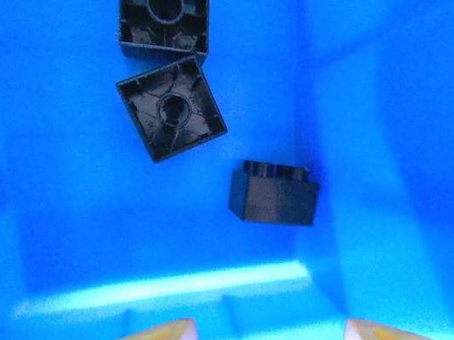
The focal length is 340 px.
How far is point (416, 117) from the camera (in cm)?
9.2
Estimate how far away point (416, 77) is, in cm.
9.1
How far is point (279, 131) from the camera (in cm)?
16.8
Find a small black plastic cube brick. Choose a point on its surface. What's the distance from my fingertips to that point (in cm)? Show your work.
Where the fingertips would meet: pixel (270, 337), depth ≈ 9.3 cm
Small black plastic cube brick: pixel (273, 194), depth ≈ 14.2 cm
Forward = object depth - fingertip depth = 14.2 - 9.3 = 4.9 cm
Right of the fingertips ≈ 0.2 cm
Down from the fingertips ≈ -4.1 cm
Total distance = √(forward² + right² + down²) = √(4.9² + 0.2² + (-4.1)²) = 6.4 cm
